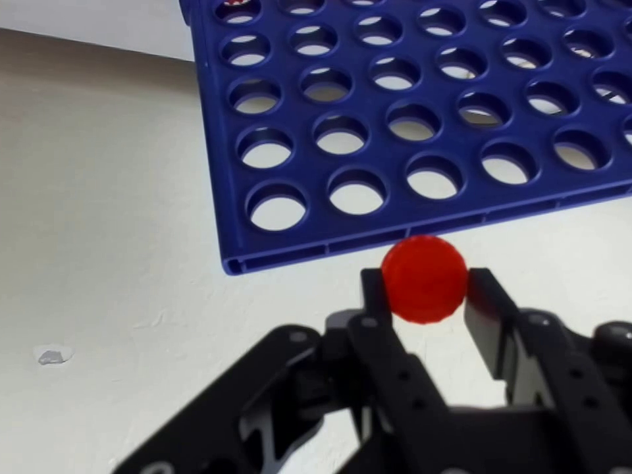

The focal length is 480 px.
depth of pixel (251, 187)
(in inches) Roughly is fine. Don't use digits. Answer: eight inches
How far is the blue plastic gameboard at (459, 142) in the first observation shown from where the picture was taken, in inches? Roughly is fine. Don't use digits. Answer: eight inches
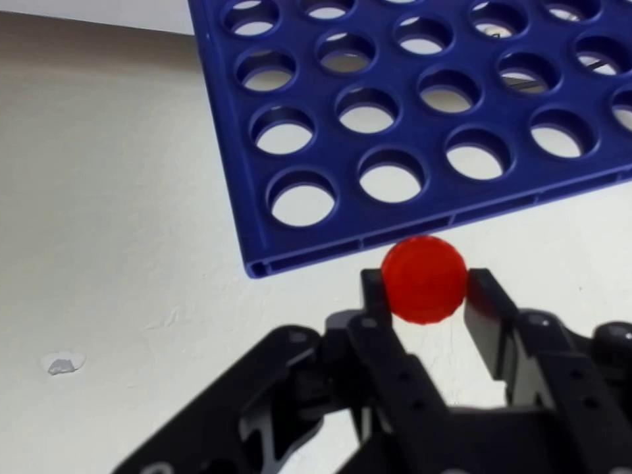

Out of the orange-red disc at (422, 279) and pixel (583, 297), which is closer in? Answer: the orange-red disc at (422, 279)
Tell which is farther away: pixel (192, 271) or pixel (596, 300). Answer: pixel (596, 300)
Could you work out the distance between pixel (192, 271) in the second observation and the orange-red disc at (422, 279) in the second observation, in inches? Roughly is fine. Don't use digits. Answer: eight inches
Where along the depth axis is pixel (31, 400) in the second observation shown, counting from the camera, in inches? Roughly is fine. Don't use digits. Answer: eleven inches
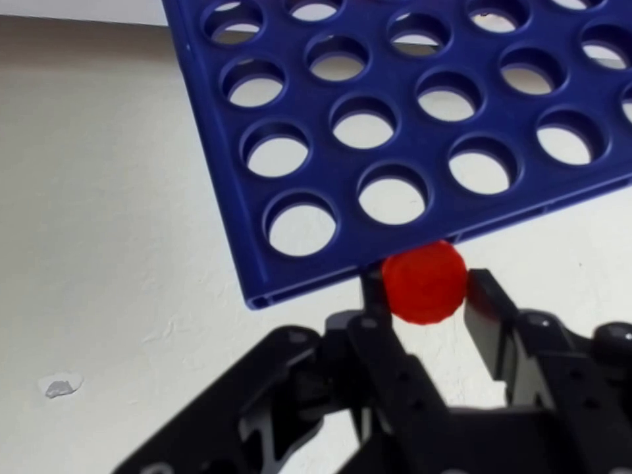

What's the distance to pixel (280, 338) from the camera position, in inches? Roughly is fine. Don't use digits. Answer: five inches
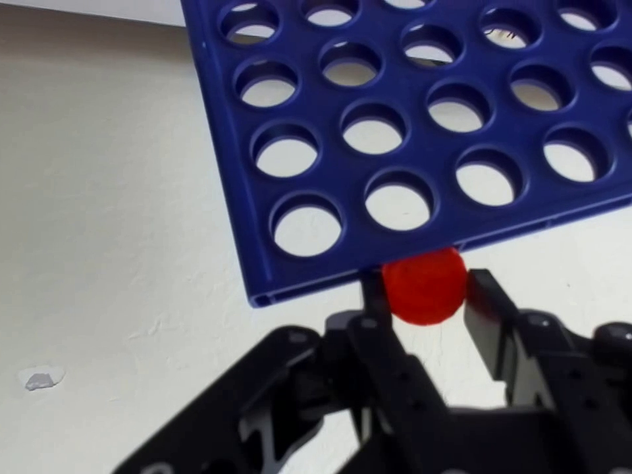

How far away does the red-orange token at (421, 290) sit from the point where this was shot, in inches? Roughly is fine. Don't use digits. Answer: six inches
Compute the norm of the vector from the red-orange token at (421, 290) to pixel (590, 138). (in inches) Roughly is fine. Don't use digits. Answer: four inches
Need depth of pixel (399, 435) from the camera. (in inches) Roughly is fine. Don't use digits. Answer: three inches
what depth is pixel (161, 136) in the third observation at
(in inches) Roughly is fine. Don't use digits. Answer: fourteen inches
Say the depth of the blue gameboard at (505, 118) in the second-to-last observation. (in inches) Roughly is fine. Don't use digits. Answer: seven inches
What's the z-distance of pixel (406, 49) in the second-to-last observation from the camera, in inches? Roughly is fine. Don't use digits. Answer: eight inches
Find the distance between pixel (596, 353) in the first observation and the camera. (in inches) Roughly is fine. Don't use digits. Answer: five inches
